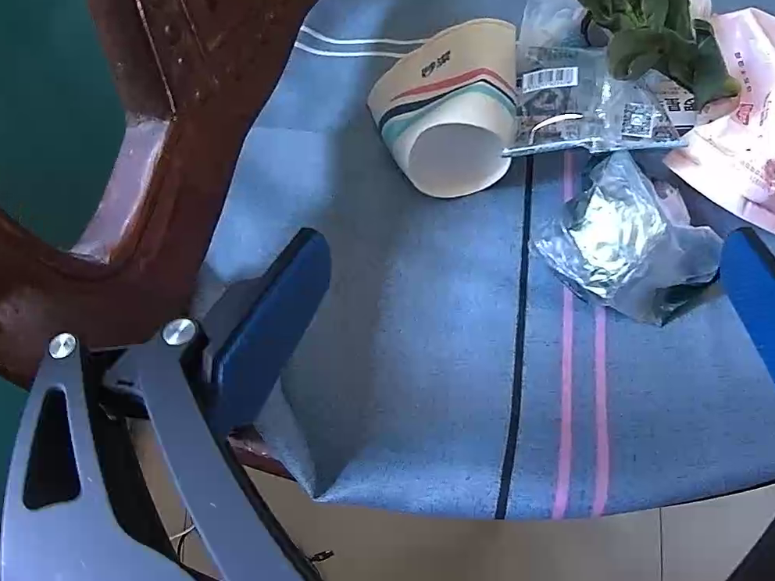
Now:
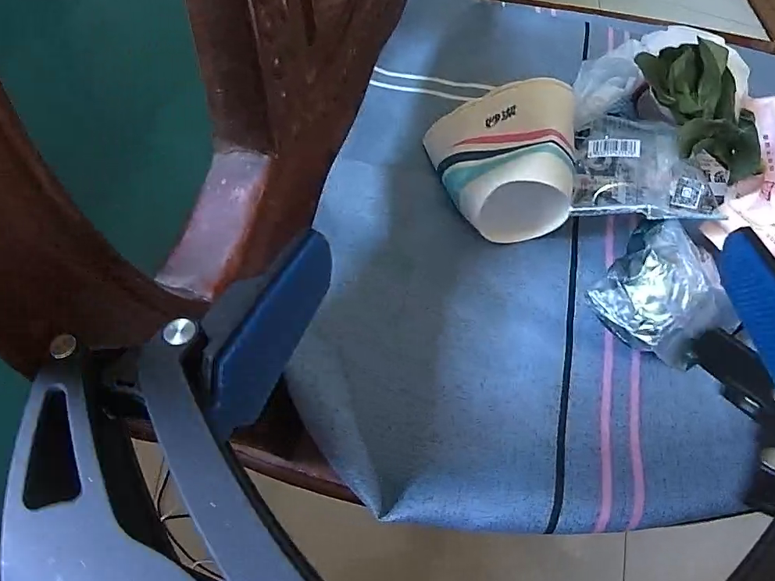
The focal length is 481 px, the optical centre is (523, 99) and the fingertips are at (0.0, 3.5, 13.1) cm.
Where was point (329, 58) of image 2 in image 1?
[239, 23]
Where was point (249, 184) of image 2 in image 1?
[152, 149]
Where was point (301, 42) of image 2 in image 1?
[200, 8]
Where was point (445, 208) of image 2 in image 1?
[388, 166]
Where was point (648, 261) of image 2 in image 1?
[593, 200]
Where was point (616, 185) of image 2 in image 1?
[555, 120]
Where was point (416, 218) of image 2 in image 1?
[360, 180]
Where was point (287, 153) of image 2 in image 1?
[188, 115]
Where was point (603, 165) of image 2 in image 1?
[551, 103]
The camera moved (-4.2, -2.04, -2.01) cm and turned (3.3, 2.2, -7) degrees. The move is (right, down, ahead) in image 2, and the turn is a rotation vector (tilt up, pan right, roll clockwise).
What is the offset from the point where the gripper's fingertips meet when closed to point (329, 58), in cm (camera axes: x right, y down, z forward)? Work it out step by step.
In image 1: (239, 23)
Lens distortion: too large to triangulate
Estimated depth: about 19.9 cm
Right of the camera: about -8.5 cm
Down from the camera: about -1.8 cm
From the fingertips = (right, down, depth) - fingertips = (-8.5, -1.8, 19.9) - (0.0, 3.5, 13.1) = (-8.5, -5.3, 6.8) cm
Is that point where the fingertips would close? no
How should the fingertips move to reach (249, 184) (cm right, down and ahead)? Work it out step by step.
In image 1: (152, 149)
Lens distortion: too large to triangulate
Estimated depth: about 14.4 cm
Right of the camera: about -9.4 cm
Down from the camera: about 2.9 cm
From the fingertips = (right, down, depth) - fingertips = (-9.4, 2.9, 14.4) - (0.0, 3.5, 13.1) = (-9.4, -0.6, 1.3) cm
Is that point where the fingertips would close? no
